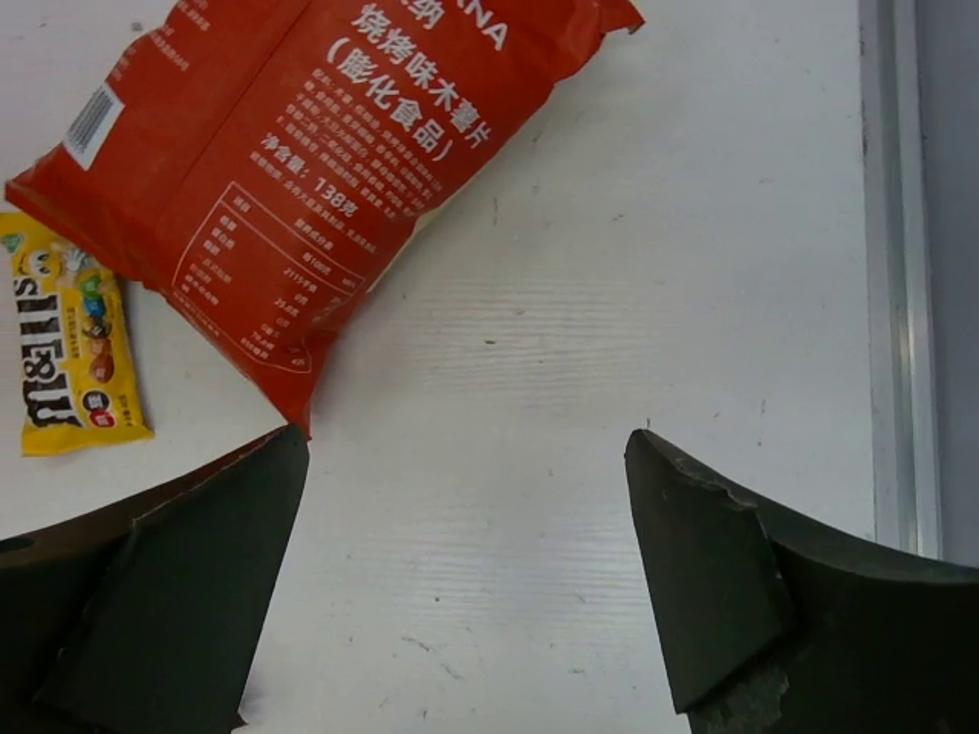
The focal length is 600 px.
the red chip bag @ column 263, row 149 fingertip range (millimetres): 155
the yellow candy packet distance from fingertips (millimetres): 260
